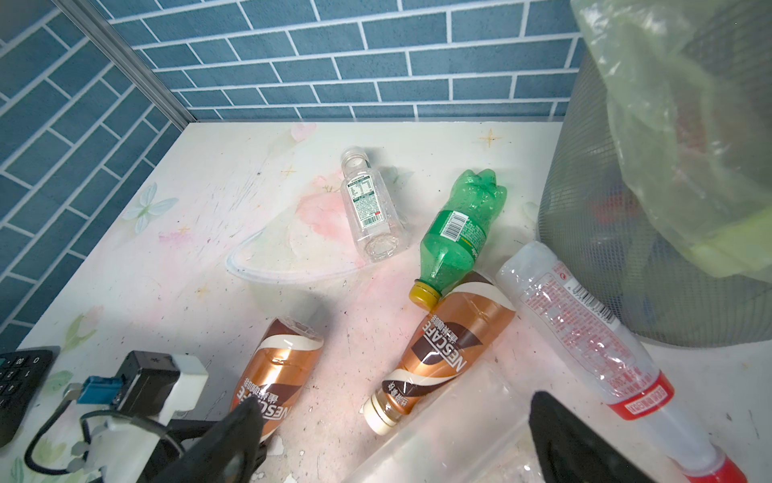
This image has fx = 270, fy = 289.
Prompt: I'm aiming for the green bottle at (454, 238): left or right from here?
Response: right

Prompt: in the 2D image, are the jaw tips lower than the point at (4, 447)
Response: no

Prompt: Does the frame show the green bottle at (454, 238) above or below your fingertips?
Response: above

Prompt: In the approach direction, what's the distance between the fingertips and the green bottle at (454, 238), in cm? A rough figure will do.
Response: 19

